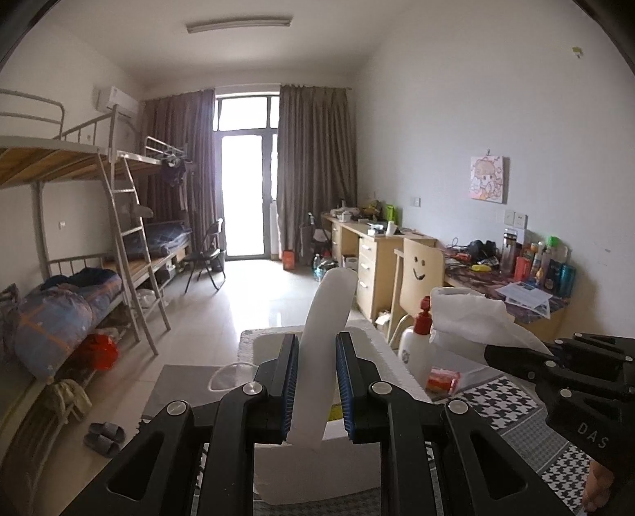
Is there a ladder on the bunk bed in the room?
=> Yes, there is.
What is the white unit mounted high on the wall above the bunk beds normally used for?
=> Cooling or heating the room
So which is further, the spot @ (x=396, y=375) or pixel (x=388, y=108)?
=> pixel (x=388, y=108)
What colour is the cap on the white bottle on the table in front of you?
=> Red
